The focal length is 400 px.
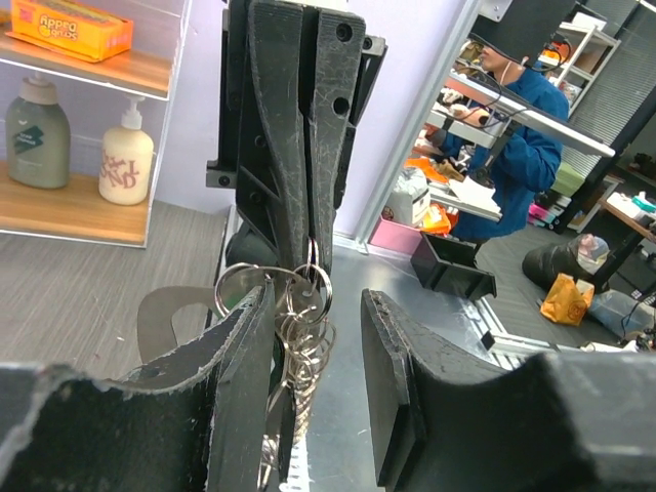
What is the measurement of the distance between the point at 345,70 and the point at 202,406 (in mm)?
163

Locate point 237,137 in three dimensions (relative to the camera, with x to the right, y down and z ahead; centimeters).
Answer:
(-4.7, -5.7, 20.6)

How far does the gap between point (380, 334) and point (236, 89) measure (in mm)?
146

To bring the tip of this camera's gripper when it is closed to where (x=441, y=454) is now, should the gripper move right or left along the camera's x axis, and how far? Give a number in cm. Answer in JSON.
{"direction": "right", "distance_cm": 2.0}

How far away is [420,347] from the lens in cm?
8.7

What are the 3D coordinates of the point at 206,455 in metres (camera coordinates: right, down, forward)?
(-0.019, 0.032, 0.062)

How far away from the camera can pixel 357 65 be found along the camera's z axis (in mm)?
181

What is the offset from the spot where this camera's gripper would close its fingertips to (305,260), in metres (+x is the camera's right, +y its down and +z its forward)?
(-0.006, -0.013, 0.011)

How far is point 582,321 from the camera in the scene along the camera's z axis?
2.94 m

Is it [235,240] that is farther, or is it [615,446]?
[235,240]

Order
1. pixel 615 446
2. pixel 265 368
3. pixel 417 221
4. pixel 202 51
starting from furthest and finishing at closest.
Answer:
1. pixel 417 221
2. pixel 202 51
3. pixel 265 368
4. pixel 615 446

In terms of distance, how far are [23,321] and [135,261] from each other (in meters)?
0.17

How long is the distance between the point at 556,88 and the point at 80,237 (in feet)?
4.82

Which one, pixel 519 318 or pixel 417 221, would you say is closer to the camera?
pixel 417 221

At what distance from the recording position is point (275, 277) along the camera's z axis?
0.16 metres

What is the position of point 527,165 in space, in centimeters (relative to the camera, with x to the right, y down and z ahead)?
(67.8, -28.2, 136.5)

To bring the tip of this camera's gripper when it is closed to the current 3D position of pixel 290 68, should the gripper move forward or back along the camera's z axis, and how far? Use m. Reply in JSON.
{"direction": "forward", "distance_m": 0.024}

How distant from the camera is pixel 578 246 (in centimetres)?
289.2

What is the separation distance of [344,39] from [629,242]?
326.8 centimetres

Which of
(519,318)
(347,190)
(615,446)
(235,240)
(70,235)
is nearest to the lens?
(615,446)

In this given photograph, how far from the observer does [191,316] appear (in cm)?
56.7

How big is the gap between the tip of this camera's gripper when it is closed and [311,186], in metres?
0.05

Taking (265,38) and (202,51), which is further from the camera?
(202,51)

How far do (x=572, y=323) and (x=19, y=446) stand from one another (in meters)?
3.33

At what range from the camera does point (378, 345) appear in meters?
0.10

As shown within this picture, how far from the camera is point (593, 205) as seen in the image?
4.25 meters

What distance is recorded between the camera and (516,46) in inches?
31.46
